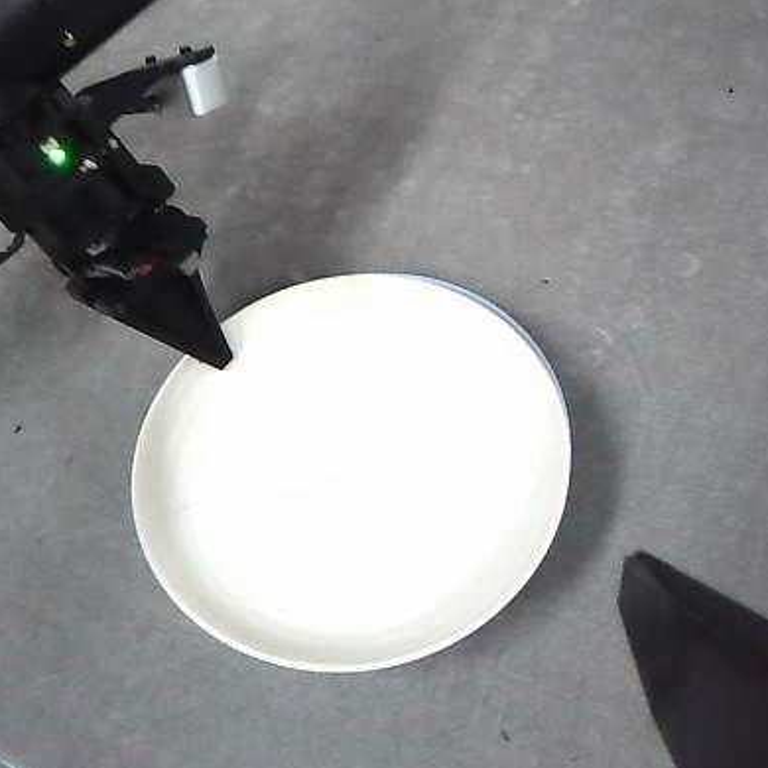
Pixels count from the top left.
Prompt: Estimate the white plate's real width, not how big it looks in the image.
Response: 21.5cm

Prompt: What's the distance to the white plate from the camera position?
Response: 45.2cm

